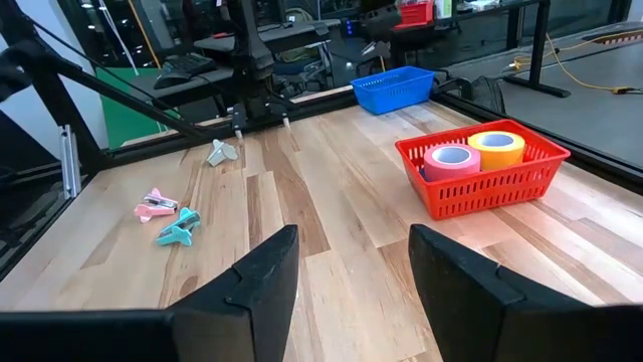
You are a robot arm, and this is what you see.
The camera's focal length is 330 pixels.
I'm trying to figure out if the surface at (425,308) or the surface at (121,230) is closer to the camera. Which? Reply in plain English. The surface at (425,308) is closer to the camera.
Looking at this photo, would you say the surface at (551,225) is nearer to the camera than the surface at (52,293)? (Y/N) Y
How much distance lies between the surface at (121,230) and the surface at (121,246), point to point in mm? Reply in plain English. About 45 mm, straight-line.
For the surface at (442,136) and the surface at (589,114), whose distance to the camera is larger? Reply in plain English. Farther: the surface at (589,114)
